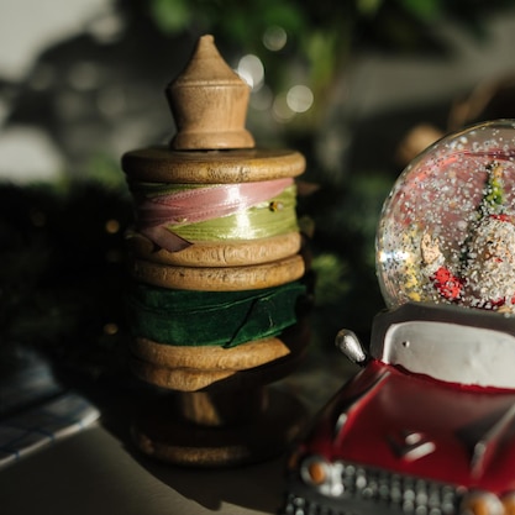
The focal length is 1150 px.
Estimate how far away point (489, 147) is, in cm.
49.0
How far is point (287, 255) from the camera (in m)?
0.51
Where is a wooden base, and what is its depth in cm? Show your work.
Location: (217, 429)
Endpoints: (132, 434), (305, 420)
Span in the image = √((305 - 132)² + (434 - 420)²) = 174 px
Actual span ≈ 7.9 cm
Distance from the camera = focal length · actual span / span in the image = 1150 · 7.9 / 174 = 52.2 cm
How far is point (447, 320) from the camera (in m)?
0.45
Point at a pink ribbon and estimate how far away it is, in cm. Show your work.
Location: (200, 208)
Endpoints: (138, 226), (292, 180)
Span in the image = √((292 - 138)² + (226 - 180)²) = 161 px
Actual span ≈ 6.7 cm
Distance from the camera = focal length · actual span / span in the image = 1150 · 6.7 / 161 = 47.9 cm
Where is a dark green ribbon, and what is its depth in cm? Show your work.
Location: (211, 314)
Endpoints: (129, 316), (295, 311)
Span in the image = √((295 - 129)² + (316 - 311)²) = 166 px
Actual span ≈ 7.2 cm
Distance from the camera = focal length · actual span / span in the image = 1150 · 7.2 / 166 = 49.9 cm
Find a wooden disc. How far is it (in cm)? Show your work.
Location: (210, 164)
Endpoints: (121, 167), (304, 164)
Span in the image = √((304 - 121)² + (167 - 164)²) = 183 px
Actual span ≈ 7.7 cm
Distance from the camera = focal length · actual span / span in the image = 1150 · 7.7 / 183 = 48.4 cm
